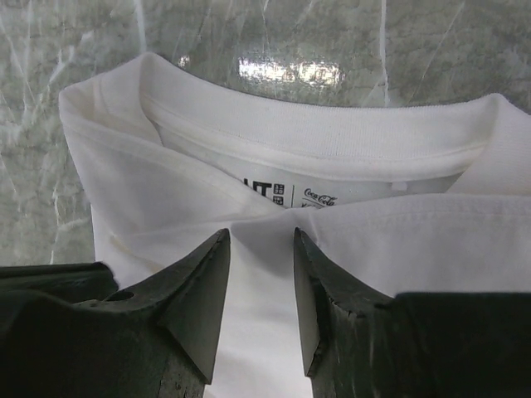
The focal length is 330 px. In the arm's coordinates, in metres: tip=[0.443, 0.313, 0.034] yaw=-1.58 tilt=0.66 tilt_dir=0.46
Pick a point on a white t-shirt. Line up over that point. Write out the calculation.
White t-shirt: pixel (168, 145)
Where the gripper would land: (266, 231)
Offset right in the image ≈ -0.054 m
Offset up in the image ≈ 0.039 m
Image right, in the arm's axes = (cos(yaw), sin(yaw)) = (cos(-1.58), sin(-1.58)) = (-0.009, -1.000)
Image up, in the arm's axes = (-sin(yaw), cos(yaw)) = (1.000, -0.009)
Move = offset right · image right + offset up · image up = -0.054 · (-0.009, -1.000) + 0.039 · (1.000, -0.009) = (0.039, 0.054) m
Goal = tip + move = (0.443, 0.313) + (0.039, 0.054) = (0.482, 0.367) m
Length of the move = √(0.039² + 0.054²) = 0.067 m
Lined up before the move (within 0.02 m)? 0.067 ≥ 0.02, so no
